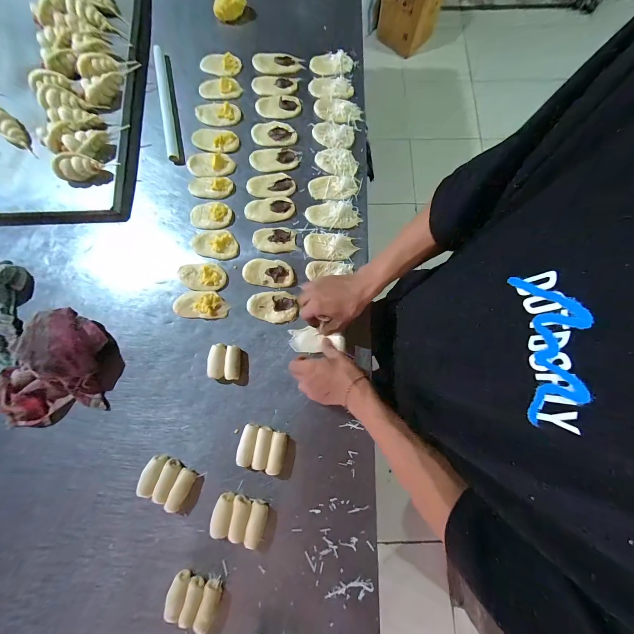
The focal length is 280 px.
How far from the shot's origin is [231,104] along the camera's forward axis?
0.61 meters

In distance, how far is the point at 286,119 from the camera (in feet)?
2.02

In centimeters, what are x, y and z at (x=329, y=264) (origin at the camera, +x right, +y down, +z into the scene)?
(2.4, -10.2, 55.0)

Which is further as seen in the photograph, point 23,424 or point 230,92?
point 230,92

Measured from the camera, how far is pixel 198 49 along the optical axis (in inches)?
26.56

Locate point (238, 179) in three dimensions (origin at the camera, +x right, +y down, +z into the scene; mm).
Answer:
(-166, -288, 592)

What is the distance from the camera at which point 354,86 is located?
63.2cm

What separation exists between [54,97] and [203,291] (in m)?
0.53

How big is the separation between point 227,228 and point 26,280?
1.296ft

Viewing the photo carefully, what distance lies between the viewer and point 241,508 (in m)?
0.46

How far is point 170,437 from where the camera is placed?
0.51m

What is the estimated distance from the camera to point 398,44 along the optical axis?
1684 mm

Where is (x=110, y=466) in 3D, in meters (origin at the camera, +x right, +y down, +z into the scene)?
(-0.364, 0.264, 0.498)

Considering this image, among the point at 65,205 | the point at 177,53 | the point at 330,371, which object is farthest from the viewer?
the point at 177,53

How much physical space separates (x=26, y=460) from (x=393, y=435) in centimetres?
63.1

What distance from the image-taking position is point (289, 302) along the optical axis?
0.54m

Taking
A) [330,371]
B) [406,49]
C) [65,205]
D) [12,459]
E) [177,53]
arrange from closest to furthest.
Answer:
1. [330,371]
2. [12,459]
3. [65,205]
4. [177,53]
5. [406,49]

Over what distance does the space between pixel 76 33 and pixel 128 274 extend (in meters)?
0.55

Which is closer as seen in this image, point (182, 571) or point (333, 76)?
point (182, 571)

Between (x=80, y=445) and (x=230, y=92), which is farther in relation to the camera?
(x=230, y=92)

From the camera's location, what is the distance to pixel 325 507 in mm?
476

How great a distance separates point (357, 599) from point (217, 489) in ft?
0.94

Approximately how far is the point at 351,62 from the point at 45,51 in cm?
67.4
